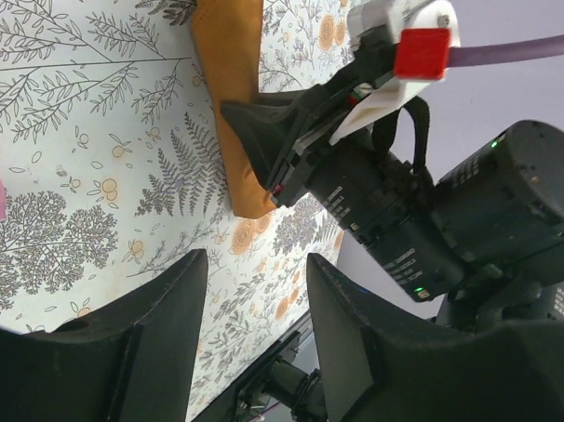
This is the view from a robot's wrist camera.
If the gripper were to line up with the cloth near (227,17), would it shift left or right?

left

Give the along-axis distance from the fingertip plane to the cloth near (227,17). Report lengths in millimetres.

182 mm

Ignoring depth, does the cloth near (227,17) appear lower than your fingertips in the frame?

no

